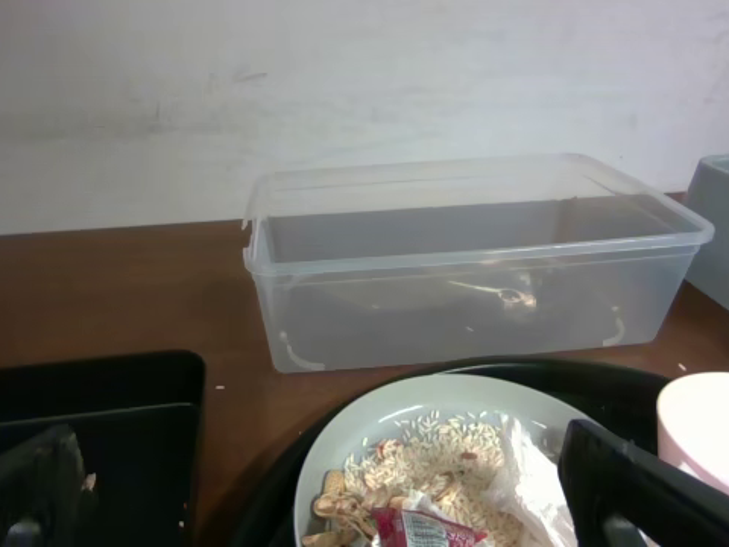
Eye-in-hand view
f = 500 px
* **distance point (x=202, y=154) to the plate at pixel (x=442, y=395):** 39.7 cm.
* **point-to-point distance point (x=590, y=401)–point (x=368, y=219):** 24.4 cm.
* **the plate at pixel (x=442, y=395) camera range:** 31.7 cm.
